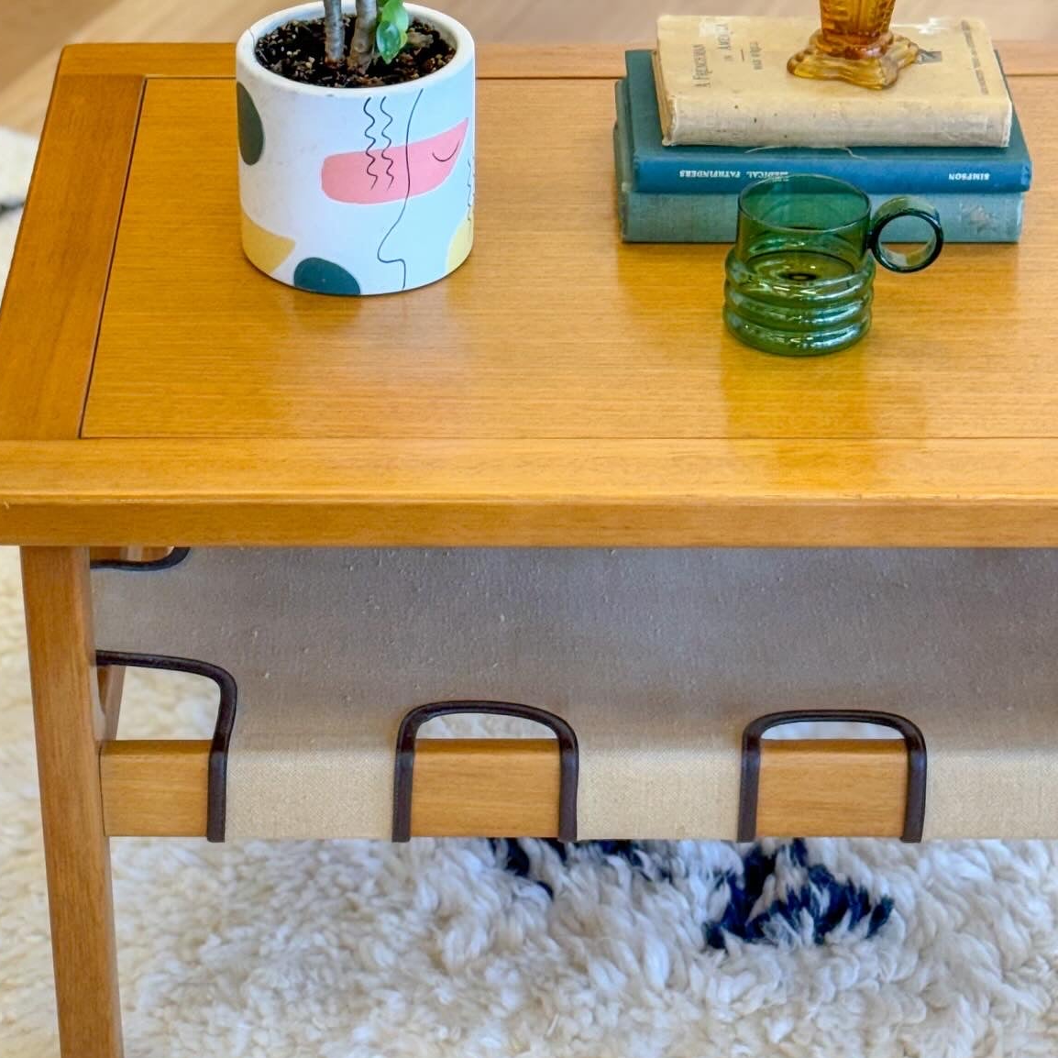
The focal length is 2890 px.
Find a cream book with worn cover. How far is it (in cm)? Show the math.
Position in the image: (824, 113)
Edge pixels: (658, 81), (1009, 96)
Apparent span = sqrt((1009 - 658)^2 + (96 - 81)^2) = 351 px
True span: about 18.5 cm
Depth = focal length * true span / apparent span = 2890 * 18.5 / 351 = 152.3 cm
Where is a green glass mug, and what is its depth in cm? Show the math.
Position in the image: (814, 261)
Edge pixels: (724, 320), (914, 198)
Apparent span = sqrt((914 - 724)^2 + (320 - 198)^2) = 226 px
True span: about 11.2 cm
Depth = focal length * true span / apparent span = 2890 * 11.2 / 226 = 143.2 cm
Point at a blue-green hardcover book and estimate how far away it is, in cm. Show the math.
Position in the image: (724, 206)
Edge pixels: (622, 194), (1021, 222)
Apparent span = sqrt((1021 - 622)^2 + (222 - 194)^2) = 400 px
True span: about 21.1 cm
Depth = focal length * true span / apparent span = 2890 * 21.1 / 400 = 152.4 cm
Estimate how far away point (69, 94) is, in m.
1.660
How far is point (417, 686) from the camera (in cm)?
151.0
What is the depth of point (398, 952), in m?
1.688
